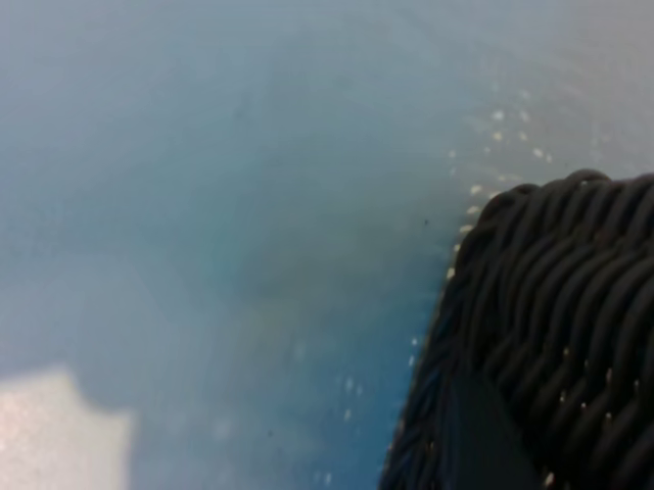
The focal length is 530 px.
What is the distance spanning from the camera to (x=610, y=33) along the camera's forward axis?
0.113 m

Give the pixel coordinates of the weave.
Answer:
[572, 285]

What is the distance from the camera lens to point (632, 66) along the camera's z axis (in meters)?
0.118

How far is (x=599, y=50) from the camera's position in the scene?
112mm

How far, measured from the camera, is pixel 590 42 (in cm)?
11.1
